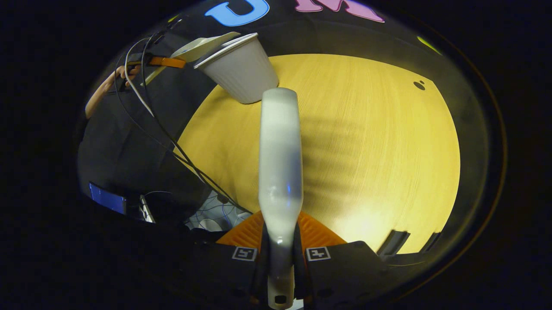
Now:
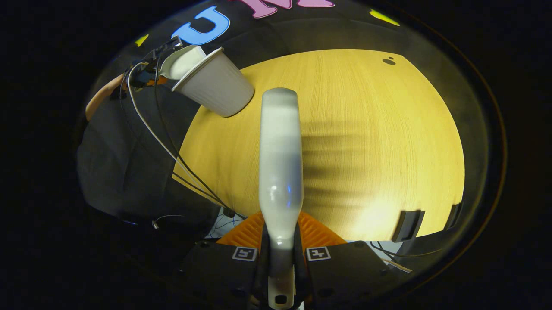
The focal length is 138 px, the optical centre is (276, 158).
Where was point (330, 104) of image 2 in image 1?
[355, 116]
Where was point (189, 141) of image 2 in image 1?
[198, 120]
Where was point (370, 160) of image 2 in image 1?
[378, 179]
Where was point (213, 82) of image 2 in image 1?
[242, 66]
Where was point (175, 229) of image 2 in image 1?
[164, 206]
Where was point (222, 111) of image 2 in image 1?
[242, 97]
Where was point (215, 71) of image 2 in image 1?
[245, 56]
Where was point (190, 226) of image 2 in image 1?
[179, 205]
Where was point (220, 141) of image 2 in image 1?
[232, 127]
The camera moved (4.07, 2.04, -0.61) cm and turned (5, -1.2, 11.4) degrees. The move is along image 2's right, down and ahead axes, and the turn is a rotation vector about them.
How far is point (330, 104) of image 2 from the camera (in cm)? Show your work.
Same point in image 1: (355, 116)
Lens distortion: too large to triangulate
Depth ~ 29.0 cm
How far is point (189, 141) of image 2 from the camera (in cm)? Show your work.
Same point in image 1: (198, 120)
Lens distortion: too large to triangulate
Depth ~ 54.9 cm
